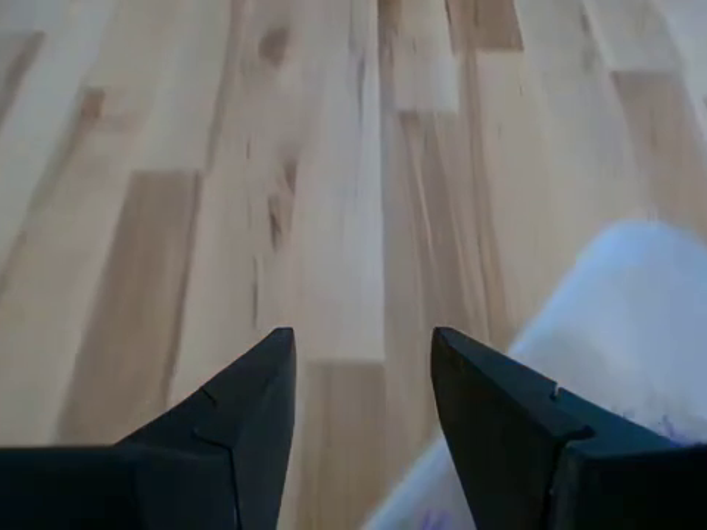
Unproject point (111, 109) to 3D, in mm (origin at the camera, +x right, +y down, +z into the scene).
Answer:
(-143, -91, 271)

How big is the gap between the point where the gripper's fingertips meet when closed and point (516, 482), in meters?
0.046

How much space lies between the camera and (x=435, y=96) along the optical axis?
0.899ft

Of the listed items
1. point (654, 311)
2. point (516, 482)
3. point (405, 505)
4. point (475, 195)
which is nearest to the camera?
point (516, 482)

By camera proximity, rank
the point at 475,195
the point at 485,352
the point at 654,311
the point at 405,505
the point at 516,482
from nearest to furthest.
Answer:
the point at 516,482 → the point at 485,352 → the point at 405,505 → the point at 654,311 → the point at 475,195

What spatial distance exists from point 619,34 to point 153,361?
1.062ft

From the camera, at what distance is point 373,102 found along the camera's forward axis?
272mm

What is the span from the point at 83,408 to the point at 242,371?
15.1cm

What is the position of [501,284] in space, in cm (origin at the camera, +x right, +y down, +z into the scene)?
(6.6, 0.9, 21.7)

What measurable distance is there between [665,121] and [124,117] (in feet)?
0.986

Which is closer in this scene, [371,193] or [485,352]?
[485,352]

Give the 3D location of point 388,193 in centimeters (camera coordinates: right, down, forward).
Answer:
(1.7, -3.6, 24.1)

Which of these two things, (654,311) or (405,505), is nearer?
(405,505)

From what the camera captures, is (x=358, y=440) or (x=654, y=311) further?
(x=654, y=311)

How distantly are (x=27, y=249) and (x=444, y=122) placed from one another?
226 millimetres

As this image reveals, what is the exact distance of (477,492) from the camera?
83mm

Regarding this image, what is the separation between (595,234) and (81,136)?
0.909 ft

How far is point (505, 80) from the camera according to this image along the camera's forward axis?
0.918ft

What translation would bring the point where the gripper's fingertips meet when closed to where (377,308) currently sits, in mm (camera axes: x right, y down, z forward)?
(6, 1, 102)

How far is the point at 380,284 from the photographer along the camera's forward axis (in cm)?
21.7

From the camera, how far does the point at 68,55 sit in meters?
0.295

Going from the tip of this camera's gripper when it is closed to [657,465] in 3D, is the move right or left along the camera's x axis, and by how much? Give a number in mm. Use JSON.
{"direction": "right", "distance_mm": 23}

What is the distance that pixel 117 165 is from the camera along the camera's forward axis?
25.1cm

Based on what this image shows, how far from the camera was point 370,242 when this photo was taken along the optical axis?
22.8 cm

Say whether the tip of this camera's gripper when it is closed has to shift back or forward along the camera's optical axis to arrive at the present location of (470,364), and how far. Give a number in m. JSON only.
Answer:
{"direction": "back", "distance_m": 0.024}

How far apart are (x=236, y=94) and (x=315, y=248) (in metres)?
0.116

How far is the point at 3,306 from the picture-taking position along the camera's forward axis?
0.211 metres
